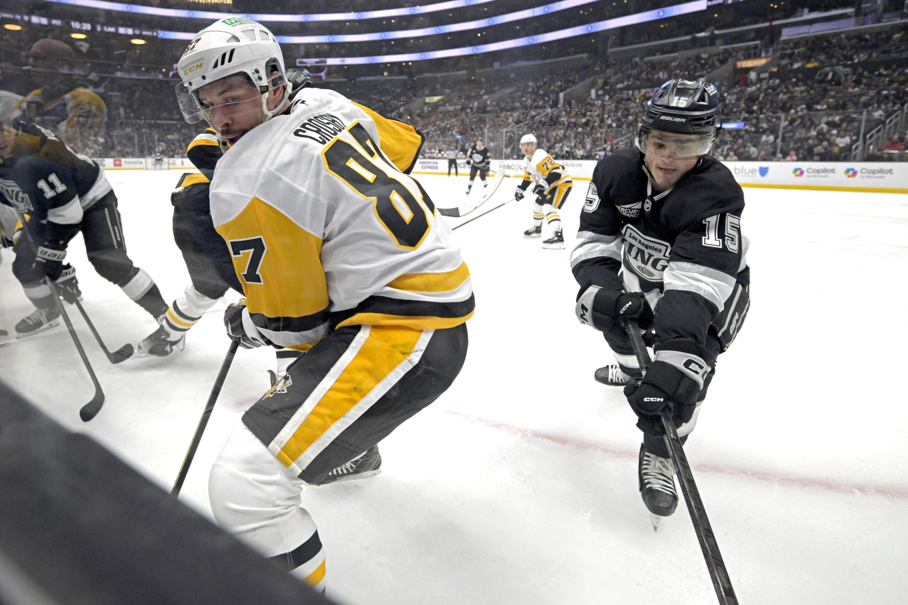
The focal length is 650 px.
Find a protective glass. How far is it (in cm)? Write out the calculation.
Position in the image: (675, 144)
Edges: (640, 143), (711, 146)
Apparent size = √((711 - 640)² + (146 - 143)²) = 71 px
Real size ≈ 21.4 cm
Depth = focal length · real size / apparent size = 650 · 21.4 / 71 = 195.9 cm
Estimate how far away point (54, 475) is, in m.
0.676
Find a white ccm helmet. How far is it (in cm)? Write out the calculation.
Position in the image: (230, 61)
Edges: (180, 77), (280, 47)
Apparent size = √((280 - 180)² + (77 - 47)²) = 104 px
Real size ≈ 25.0 cm
Depth = focal length · real size / apparent size = 650 · 25.0 / 104 = 156.2 cm
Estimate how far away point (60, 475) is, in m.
0.675
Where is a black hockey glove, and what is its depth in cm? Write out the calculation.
Position in the image: (669, 385)
Edges: (639, 428), (697, 345)
Apparent size = √((697 - 639)² + (428 - 345)²) = 101 px
Real size ≈ 27.7 cm
Depth = focal length · real size / apparent size = 650 · 27.7 / 101 = 178.3 cm
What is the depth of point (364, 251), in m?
1.471
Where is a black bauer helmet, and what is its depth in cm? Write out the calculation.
Position in the image: (680, 119)
Edges: (639, 149), (718, 91)
Apparent size = √((718 - 639)² + (149 - 91)²) = 98 px
Real size ≈ 29.5 cm
Depth = focal length · real size / apparent size = 650 · 29.5 / 98 = 195.7 cm
